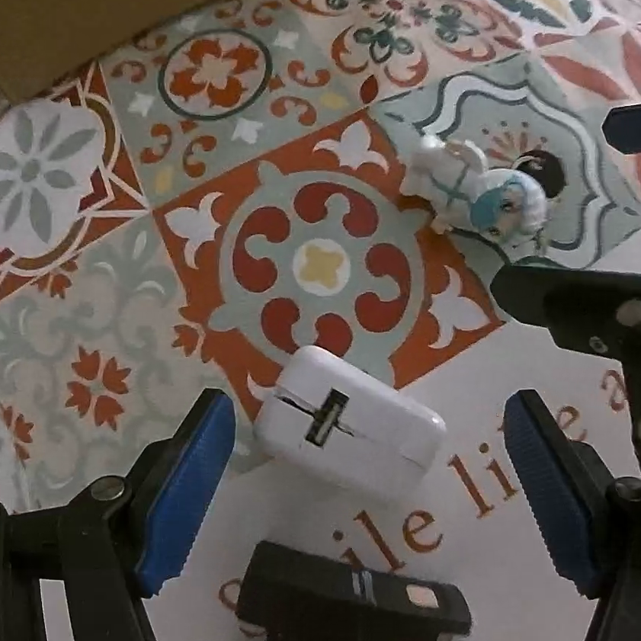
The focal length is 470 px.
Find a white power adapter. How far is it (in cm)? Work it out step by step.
Pixel: (351, 424)
Endpoints: (323, 479), (378, 379)
Size in pixels = sqrt((378 - 323)^2 + (479 - 379)^2) = 114 px
Real size ≈ 2.8 cm
Depth = focal length * real size / size in pixels = 470 * 2.8 / 114 = 11.5 cm
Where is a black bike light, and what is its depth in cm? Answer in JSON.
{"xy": [351, 618], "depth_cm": 10.9}
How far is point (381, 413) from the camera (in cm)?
11.0
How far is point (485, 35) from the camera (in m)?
0.201
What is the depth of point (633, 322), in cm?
8.3
